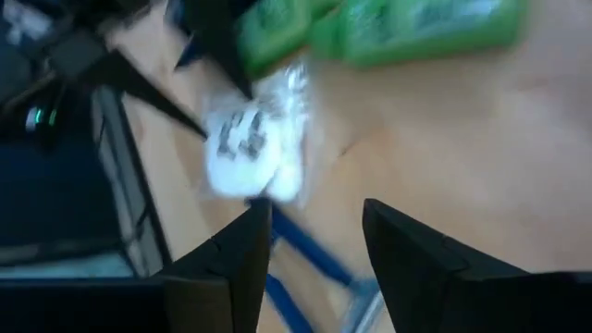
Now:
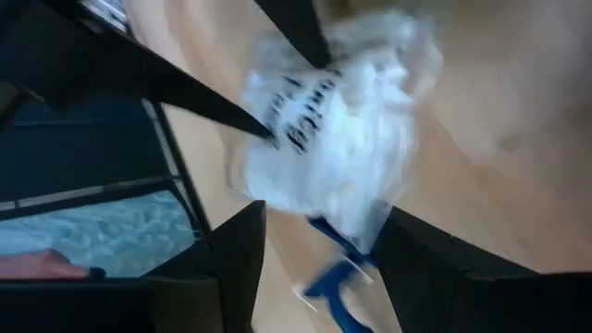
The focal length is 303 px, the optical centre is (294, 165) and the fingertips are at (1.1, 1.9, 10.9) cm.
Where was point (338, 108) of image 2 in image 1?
[268, 124]
